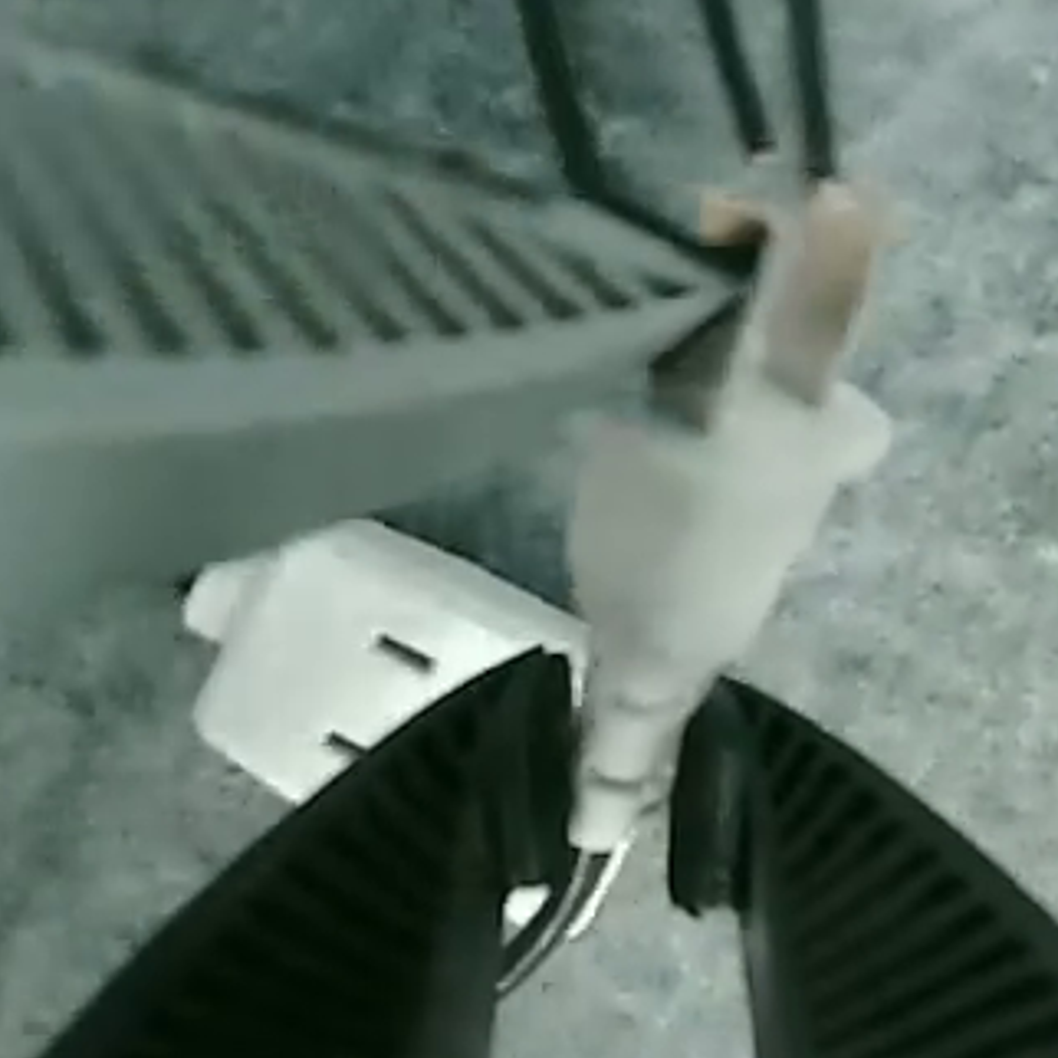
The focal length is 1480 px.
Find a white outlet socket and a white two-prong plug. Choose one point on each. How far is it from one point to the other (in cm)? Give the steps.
White outlet socket: at (346, 648), depth ≈ 15.8 cm
White two-prong plug: at (711, 478), depth ≈ 9.9 cm
Gap across the image ≈ 4.5 cm
Depth gap = 15.8 − 9.9 = 5.9 cm
Total distance = √(gap across the image² + depth gap²) = √(4.5² + 5.9²) = 7.4 cm
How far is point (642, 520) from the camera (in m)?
0.102
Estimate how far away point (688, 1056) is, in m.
0.178
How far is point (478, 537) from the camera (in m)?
0.176
